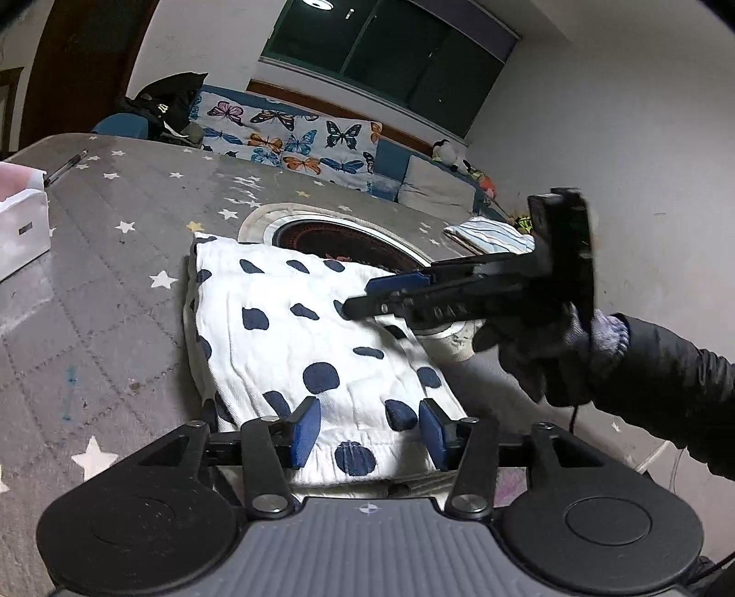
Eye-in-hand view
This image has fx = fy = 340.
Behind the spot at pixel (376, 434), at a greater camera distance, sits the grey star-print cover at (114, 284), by 1.7 in.
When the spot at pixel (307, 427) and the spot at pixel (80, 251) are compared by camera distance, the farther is the spot at pixel (80, 251).
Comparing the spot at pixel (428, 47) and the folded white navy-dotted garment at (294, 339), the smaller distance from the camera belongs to the folded white navy-dotted garment at (294, 339).
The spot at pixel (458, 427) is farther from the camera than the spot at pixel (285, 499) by 1.8 in.
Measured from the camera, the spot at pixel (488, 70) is 98.9 in away.
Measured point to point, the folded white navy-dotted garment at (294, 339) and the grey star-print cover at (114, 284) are 6.2 in apart.
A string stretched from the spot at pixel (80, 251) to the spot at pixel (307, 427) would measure 10.3 in.
